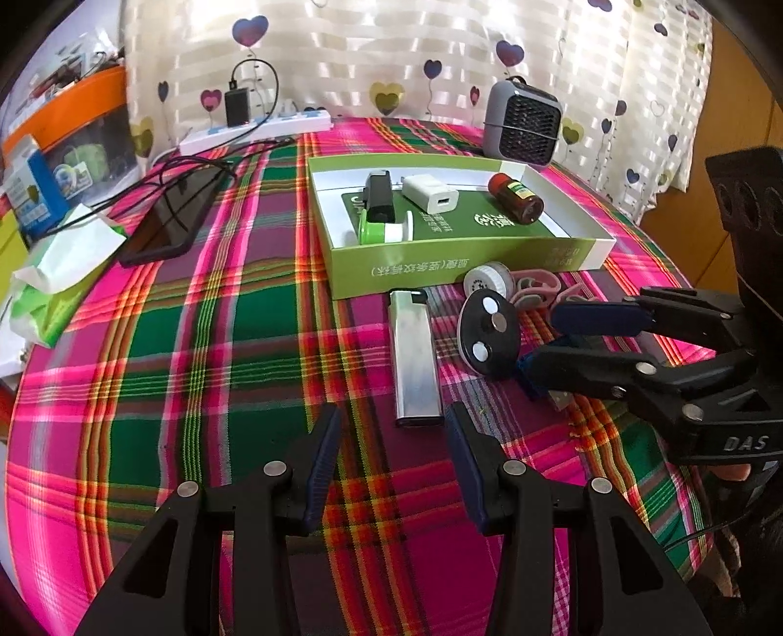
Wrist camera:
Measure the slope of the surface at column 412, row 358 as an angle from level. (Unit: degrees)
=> 0
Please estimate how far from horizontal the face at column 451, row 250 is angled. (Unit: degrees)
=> 88
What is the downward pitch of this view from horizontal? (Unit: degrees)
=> 49
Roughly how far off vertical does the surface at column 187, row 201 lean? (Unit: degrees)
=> 89
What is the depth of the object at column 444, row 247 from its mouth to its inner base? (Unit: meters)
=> 0.03
